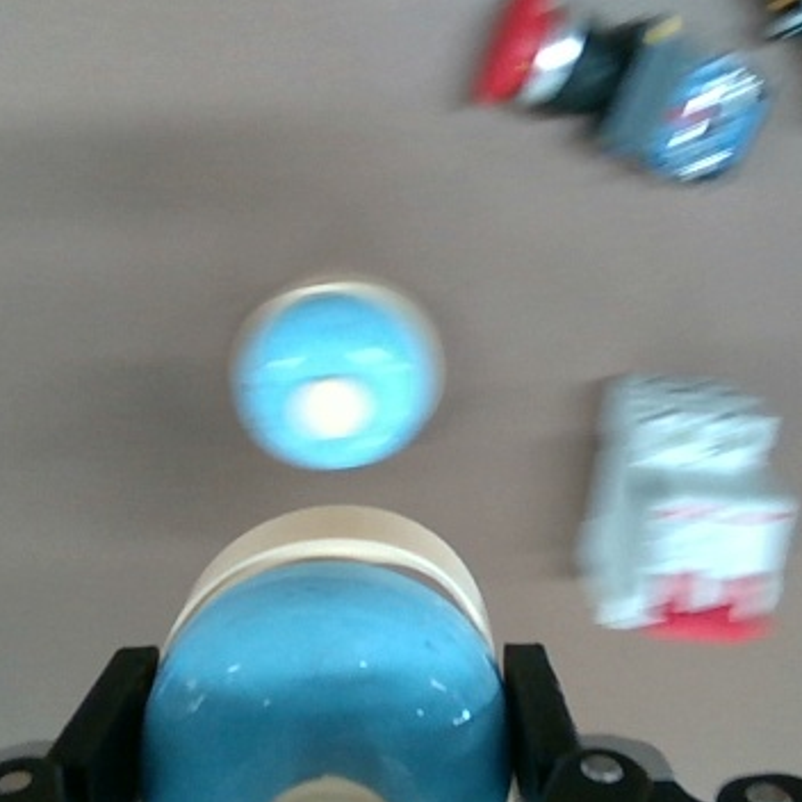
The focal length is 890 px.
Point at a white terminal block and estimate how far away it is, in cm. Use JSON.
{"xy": [689, 518], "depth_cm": 25.7}
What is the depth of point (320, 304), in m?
0.279
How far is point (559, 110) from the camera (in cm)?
26.2
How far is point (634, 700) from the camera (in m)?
0.354
